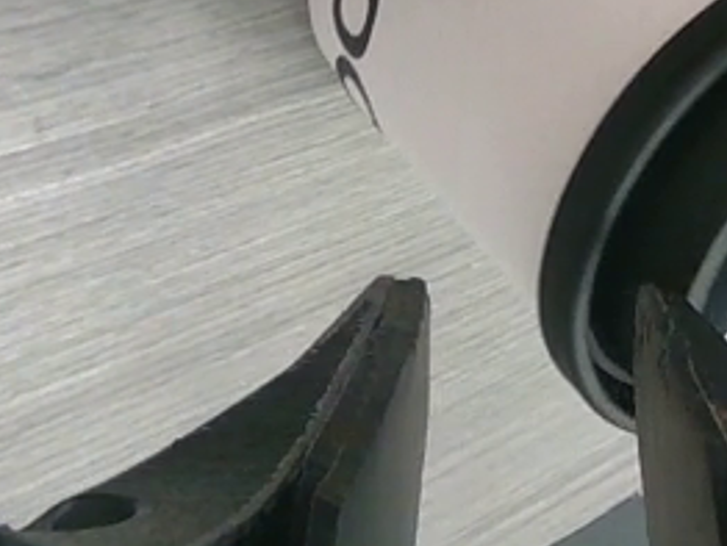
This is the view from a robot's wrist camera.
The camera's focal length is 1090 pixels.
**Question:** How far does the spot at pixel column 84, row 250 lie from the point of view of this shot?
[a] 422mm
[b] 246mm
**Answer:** b

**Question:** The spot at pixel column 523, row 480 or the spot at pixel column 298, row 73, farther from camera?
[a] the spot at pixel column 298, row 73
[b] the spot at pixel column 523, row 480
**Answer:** b

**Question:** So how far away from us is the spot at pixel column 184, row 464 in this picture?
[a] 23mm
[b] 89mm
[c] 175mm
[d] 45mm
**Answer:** b

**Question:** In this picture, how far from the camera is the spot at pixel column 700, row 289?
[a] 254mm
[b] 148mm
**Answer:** b

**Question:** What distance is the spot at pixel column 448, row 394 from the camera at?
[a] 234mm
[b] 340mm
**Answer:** b

